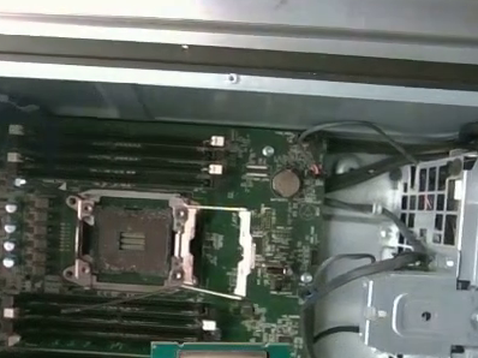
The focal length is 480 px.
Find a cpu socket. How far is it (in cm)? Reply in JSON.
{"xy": [133, 234], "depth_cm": 36.4}
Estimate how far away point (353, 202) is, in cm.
38.4
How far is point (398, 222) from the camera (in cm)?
36.2
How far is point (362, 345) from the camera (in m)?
0.38
